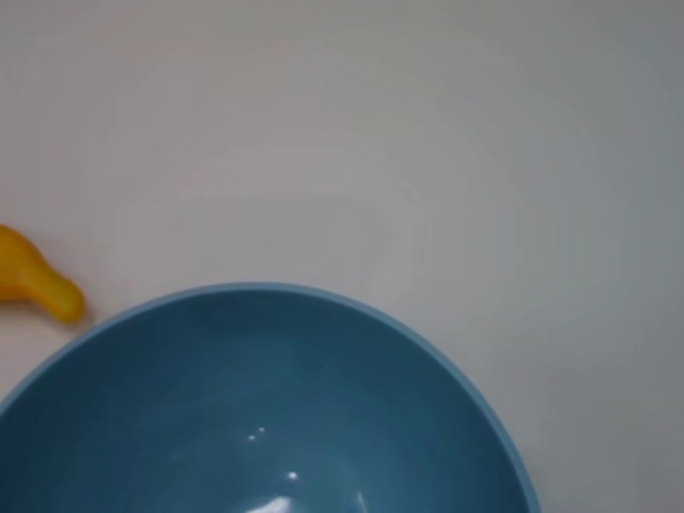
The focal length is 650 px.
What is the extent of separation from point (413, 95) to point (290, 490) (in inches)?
8.84

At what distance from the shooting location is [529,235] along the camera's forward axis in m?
0.29

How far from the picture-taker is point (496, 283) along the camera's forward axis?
10.98 inches

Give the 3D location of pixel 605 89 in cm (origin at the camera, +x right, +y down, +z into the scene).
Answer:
(13.9, -9.2, 35.5)

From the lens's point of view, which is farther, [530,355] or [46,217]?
[46,217]

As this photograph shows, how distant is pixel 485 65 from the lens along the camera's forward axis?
14.78 inches

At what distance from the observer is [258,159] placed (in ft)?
1.11

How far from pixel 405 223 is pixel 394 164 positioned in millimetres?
41

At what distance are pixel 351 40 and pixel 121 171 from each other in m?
0.16

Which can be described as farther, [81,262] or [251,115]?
[251,115]

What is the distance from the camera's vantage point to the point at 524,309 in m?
0.27

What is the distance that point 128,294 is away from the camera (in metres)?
0.29

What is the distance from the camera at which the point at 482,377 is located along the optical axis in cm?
25.1

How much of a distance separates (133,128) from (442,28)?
0.20 metres

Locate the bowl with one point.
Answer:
[257, 418]

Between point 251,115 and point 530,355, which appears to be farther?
point 251,115

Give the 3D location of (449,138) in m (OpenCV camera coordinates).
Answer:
(0.052, -0.063, 0.339)

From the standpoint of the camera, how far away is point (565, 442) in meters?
0.23
